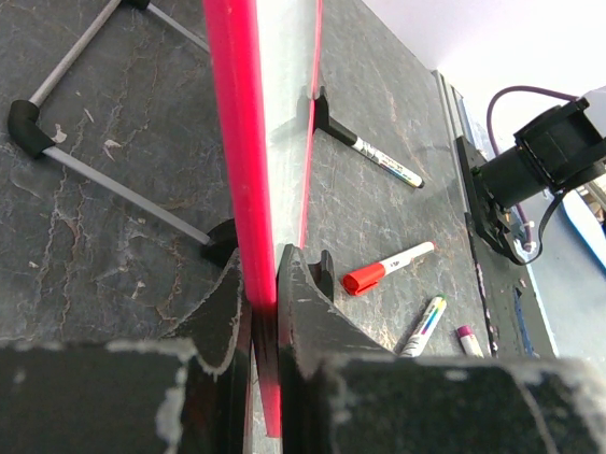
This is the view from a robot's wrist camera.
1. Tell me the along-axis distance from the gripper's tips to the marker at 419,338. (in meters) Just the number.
0.042
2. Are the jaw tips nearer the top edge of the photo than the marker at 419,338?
yes
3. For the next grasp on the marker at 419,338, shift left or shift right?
right
